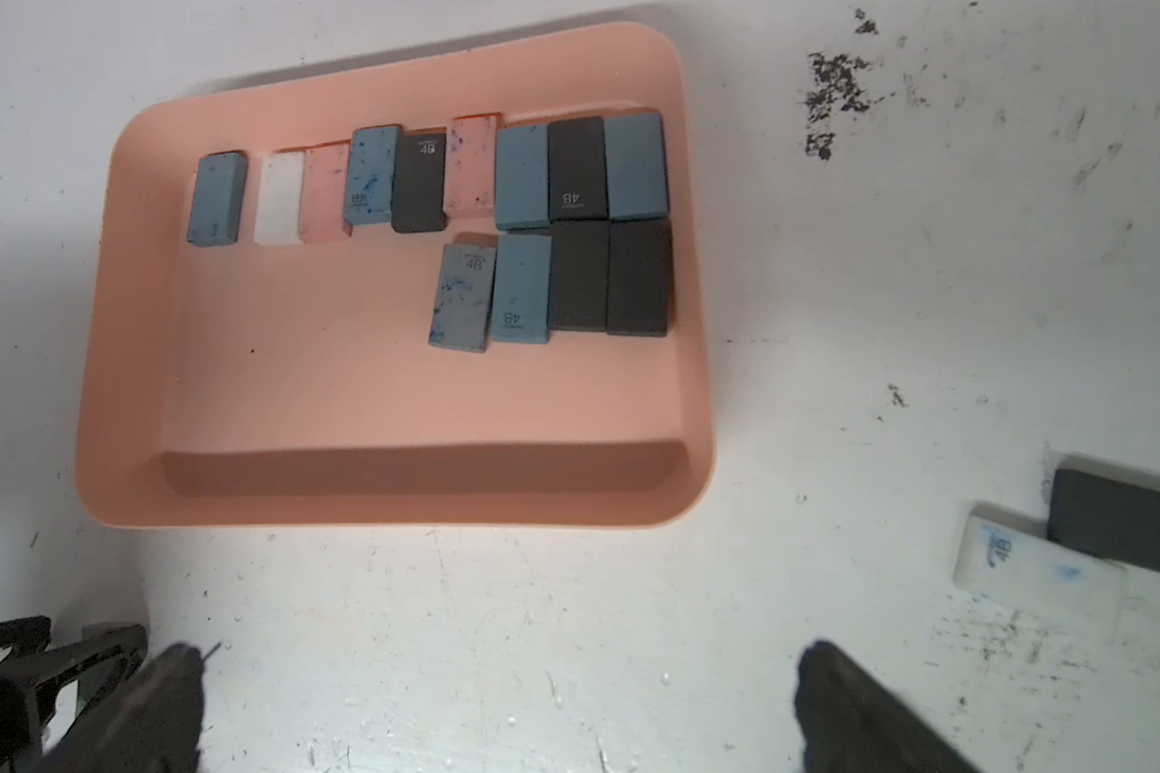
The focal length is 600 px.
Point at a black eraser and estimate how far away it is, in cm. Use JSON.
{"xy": [1155, 530], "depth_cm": 20.1}
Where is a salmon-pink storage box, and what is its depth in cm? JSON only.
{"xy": [276, 403], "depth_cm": 29.2}
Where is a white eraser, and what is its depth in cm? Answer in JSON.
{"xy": [1018, 571], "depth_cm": 20.7}
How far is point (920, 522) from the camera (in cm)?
22.5
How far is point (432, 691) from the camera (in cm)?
25.3
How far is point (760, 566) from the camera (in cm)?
23.4
